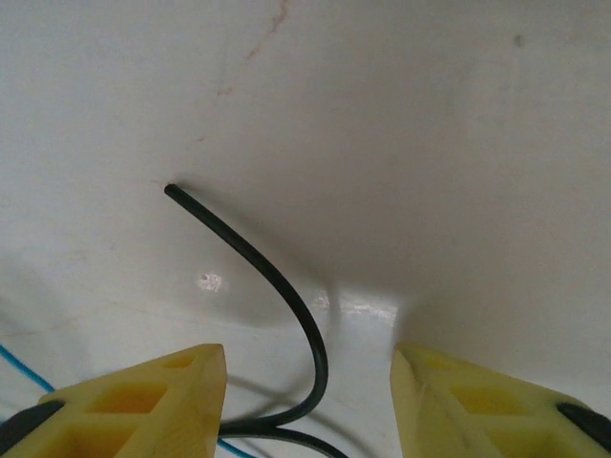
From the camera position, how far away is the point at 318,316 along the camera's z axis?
0.10m

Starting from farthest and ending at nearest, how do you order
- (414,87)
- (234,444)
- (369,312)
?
(234,444) → (369,312) → (414,87)

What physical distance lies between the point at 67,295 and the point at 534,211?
12.6 centimetres

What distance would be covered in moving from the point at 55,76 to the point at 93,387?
6.9 centimetres

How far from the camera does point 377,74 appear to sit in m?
0.07

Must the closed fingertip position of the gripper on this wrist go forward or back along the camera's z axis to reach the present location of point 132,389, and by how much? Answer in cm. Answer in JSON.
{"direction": "back", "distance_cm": 2.1}

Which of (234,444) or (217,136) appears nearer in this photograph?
(217,136)

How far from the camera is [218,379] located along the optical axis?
0.292 feet

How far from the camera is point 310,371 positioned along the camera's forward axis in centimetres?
10.4

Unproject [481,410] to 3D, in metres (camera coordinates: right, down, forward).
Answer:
(0.035, 0.036, 0.074)

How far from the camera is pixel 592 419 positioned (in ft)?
0.20

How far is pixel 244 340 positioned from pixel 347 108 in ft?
0.22

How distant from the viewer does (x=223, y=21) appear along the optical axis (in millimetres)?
74

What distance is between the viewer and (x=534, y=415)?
6.1 centimetres

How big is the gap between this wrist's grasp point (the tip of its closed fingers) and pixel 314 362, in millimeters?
10

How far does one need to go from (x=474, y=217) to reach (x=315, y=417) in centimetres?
7.4

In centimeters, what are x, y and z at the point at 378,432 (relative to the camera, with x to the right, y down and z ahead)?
(2.2, 5.9, 10.8)

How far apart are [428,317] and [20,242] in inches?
4.55

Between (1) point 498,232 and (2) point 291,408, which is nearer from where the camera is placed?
(1) point 498,232

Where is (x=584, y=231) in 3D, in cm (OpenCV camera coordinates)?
(5.7, 0.0, 7.5)

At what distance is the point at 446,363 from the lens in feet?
0.26

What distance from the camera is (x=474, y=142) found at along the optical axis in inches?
2.88

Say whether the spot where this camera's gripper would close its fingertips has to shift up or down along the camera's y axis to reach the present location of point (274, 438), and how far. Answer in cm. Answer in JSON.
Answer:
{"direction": "down", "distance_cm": 2.9}

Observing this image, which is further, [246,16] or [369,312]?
[369,312]

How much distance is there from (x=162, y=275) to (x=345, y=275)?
50mm

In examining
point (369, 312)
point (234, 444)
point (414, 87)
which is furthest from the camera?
point (234, 444)

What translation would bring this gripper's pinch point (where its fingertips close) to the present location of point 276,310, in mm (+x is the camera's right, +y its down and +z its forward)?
(-9, -12, 5)
